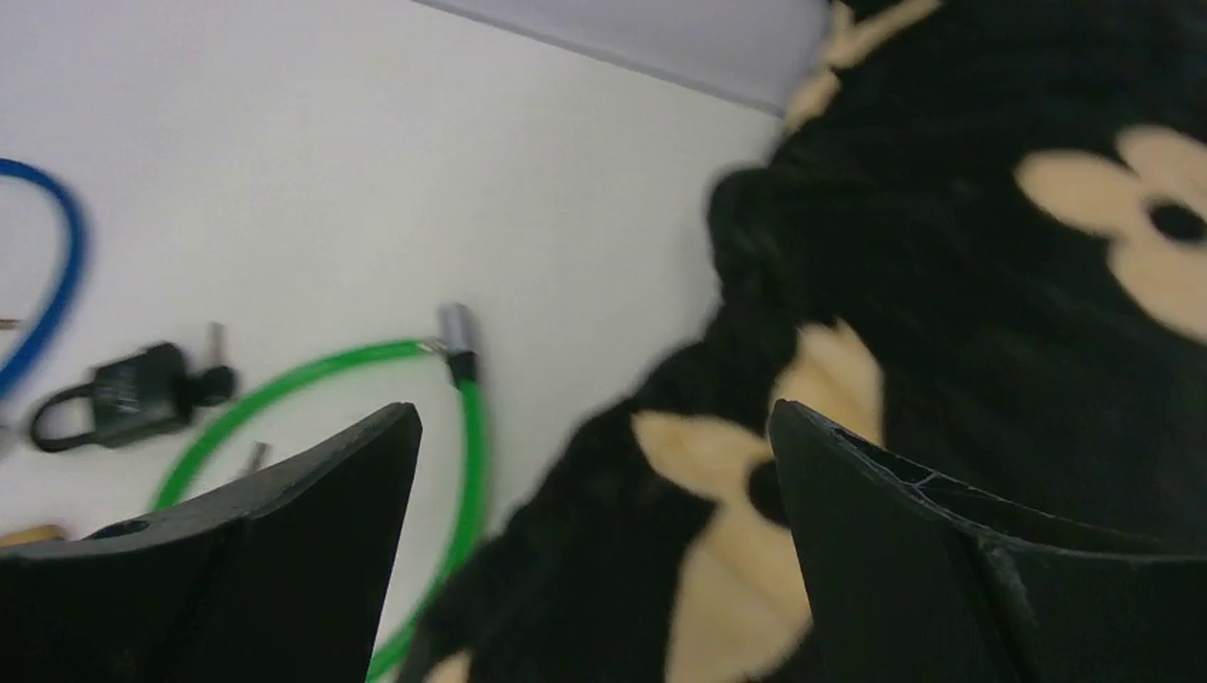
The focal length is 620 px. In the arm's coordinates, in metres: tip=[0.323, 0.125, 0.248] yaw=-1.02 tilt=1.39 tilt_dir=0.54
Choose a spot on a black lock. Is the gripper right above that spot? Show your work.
Black lock: pixel (144, 394)
Going straight down, the gripper lands at: (572, 525)
Gap right in the image ≈ -0.254 m
Gap up in the image ≈ 0.090 m
Image right, in the arm's axes = (cos(yaw), sin(yaw)) = (cos(-1.02), sin(-1.02)) = (0.523, -0.852)
Image up, in the arm's axes = (-sin(yaw), cos(yaw)) = (0.852, 0.523)
Move = gap right × image right + gap up × image up = -0.254 × (0.523, -0.852) + 0.090 × (0.852, 0.523) = (-0.056, 0.263) m
Target = tip + move = (0.323, 0.125) + (-0.056, 0.263) = (0.267, 0.388) m
Distance to move = √((-0.056)² + 0.263²) = 0.269 m
Lined up (within 0.02 m)? 0.269 ≥ 0.02, so no
